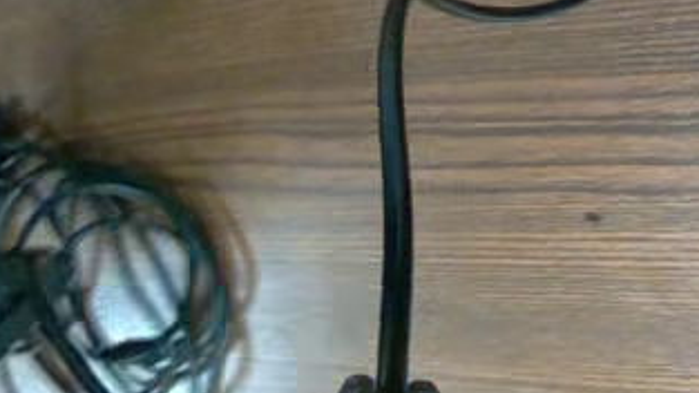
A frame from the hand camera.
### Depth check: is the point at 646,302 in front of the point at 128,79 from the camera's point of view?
Yes

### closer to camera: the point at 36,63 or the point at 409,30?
point at 409,30

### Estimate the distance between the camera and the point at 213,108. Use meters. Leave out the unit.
0.275

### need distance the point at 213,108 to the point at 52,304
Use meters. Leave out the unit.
0.131

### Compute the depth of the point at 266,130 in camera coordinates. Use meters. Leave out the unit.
0.267

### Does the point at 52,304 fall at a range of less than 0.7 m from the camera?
Yes

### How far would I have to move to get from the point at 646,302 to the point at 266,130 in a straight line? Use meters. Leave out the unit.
0.143

